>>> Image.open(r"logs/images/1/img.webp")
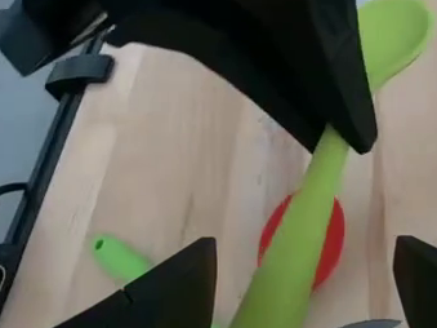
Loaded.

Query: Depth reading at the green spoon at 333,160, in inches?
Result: 4.9 in.
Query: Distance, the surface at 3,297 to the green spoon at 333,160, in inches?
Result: 9.2 in.
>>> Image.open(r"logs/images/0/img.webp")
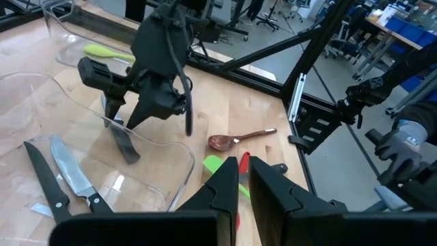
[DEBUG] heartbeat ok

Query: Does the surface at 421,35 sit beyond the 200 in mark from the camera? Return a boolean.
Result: False
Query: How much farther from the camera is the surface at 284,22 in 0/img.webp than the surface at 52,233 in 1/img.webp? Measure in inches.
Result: 173.9 in.
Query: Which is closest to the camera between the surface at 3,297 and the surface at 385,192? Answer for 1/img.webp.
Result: The surface at 385,192.
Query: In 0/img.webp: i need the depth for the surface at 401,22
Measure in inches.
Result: 130.9 in.
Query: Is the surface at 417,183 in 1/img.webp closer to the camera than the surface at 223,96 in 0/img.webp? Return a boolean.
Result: True
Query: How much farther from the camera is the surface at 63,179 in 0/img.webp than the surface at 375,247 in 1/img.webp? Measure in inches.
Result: 3.1 in.
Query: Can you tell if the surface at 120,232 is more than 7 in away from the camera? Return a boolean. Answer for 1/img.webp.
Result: True
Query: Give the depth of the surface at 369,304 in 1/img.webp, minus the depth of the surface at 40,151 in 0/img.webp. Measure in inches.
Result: -4.3 in.
